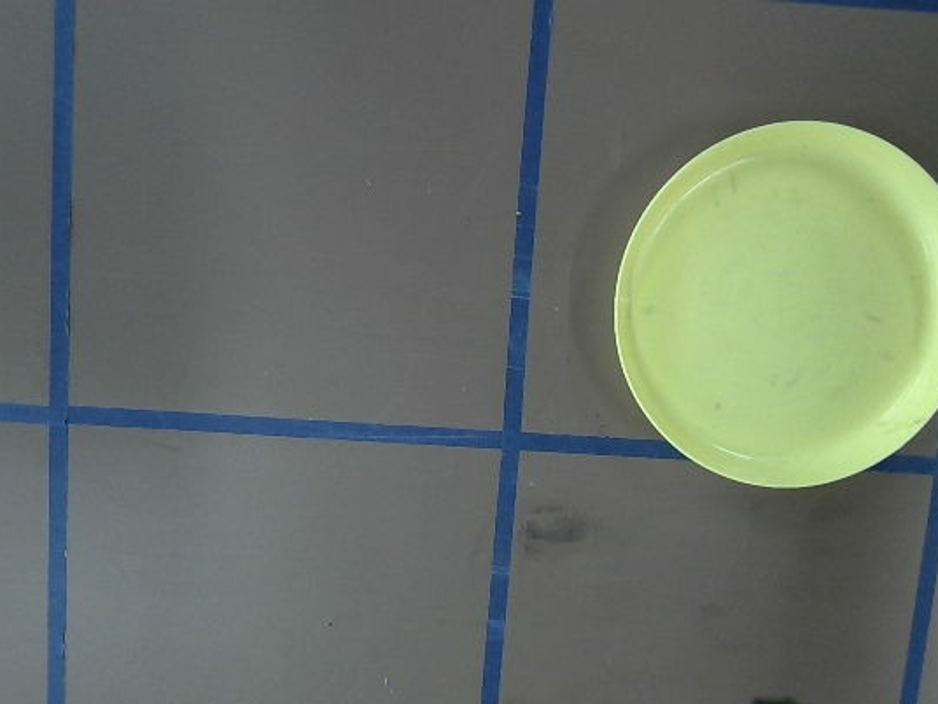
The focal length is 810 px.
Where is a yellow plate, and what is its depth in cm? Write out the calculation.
Position in the image: (797, 303)
Edge pixels: (795, 121), (795, 487)
Size in the image = 487 − 121 = 366 px
True size ≈ 18.6 cm
Distance = focal length × true size / size in the image = 810 × 18.6 / 366 = 41.2 cm
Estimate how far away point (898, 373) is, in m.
0.43
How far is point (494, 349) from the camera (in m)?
0.43
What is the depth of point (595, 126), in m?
0.42
